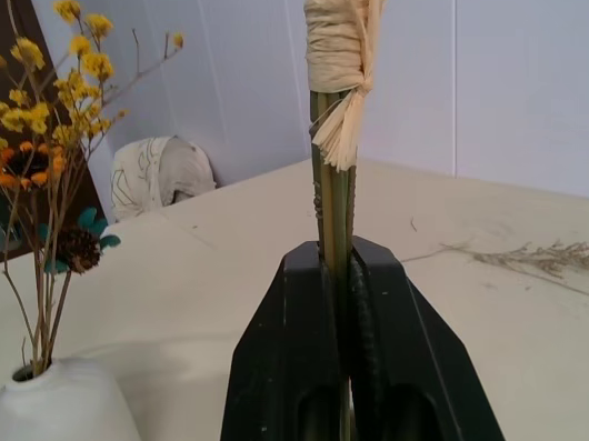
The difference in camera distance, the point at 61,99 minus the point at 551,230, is -27.5 centimeters.
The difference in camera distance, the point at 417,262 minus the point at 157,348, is 8.4 centimeters.
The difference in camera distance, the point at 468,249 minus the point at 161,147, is -82.9 centimeters.
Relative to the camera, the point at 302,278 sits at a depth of 7.5 centimeters.
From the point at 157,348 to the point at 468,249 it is 33.3 centimeters.
